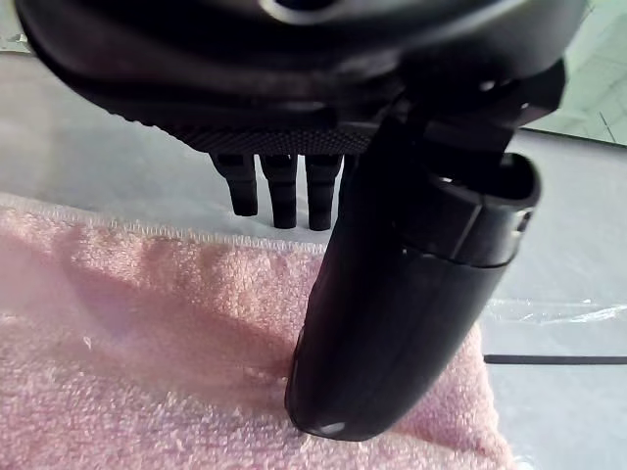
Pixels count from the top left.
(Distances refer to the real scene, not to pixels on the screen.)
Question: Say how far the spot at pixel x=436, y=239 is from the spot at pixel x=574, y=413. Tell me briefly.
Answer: Around 21.8 centimetres, point to point.

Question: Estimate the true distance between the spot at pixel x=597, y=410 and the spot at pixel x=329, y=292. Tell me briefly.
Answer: Just about 22.8 centimetres.

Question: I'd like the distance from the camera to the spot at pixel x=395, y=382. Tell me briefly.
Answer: The camera is 6.2 centimetres from the spot at pixel x=395, y=382.

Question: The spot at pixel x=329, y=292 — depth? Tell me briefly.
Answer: That's 6.5 centimetres.

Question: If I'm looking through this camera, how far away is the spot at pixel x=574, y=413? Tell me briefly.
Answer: About 18.1 centimetres from the camera.

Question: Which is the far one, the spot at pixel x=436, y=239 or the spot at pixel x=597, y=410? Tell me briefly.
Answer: My answer is the spot at pixel x=597, y=410.

